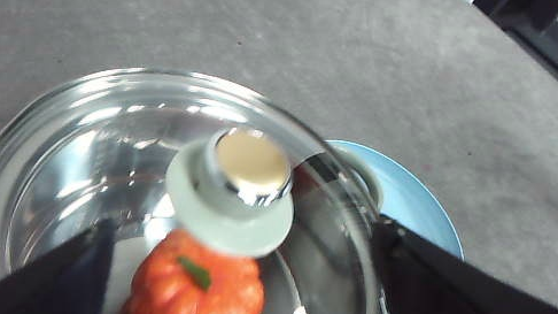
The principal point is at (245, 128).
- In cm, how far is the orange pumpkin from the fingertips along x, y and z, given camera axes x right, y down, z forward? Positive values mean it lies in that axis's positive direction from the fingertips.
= (-2.7, 7.1, 16.5)
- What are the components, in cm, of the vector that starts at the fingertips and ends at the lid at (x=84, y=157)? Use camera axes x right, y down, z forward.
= (-10.1, -0.9, 19.7)
